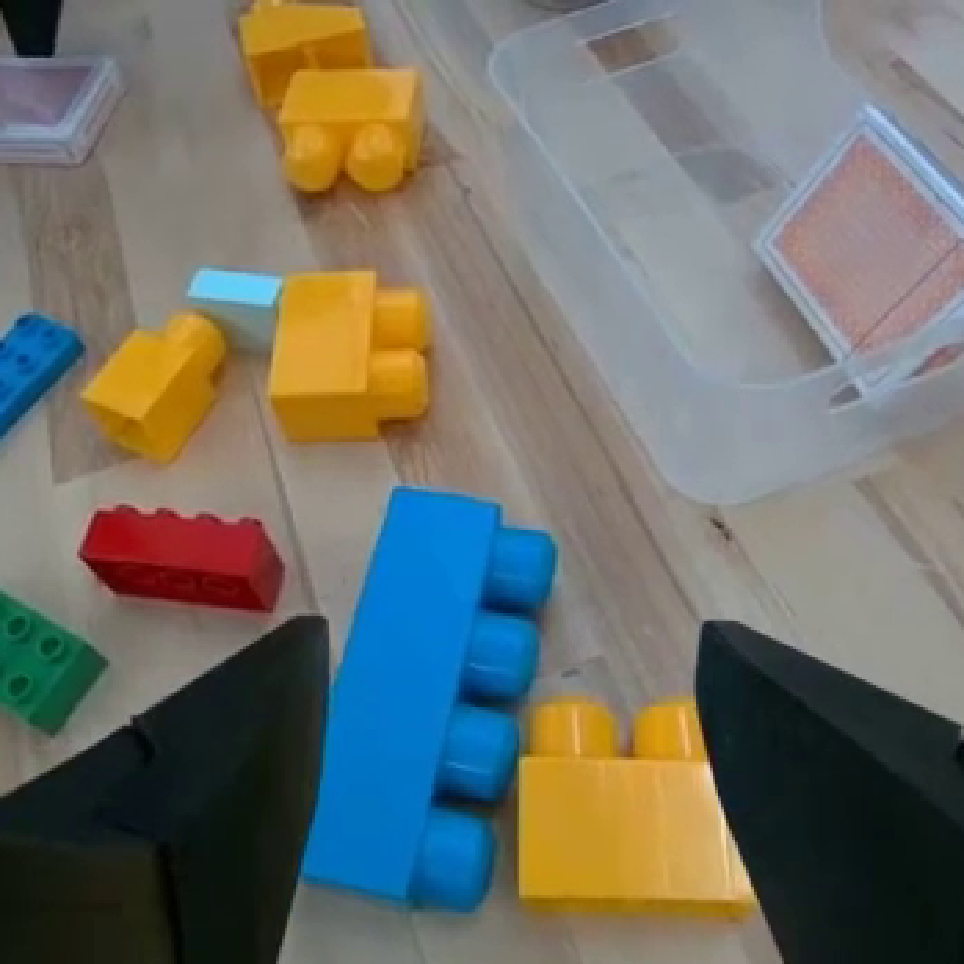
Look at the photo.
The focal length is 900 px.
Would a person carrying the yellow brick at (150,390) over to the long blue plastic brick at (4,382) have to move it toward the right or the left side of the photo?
Left
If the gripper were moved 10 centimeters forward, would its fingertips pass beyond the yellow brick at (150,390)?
No
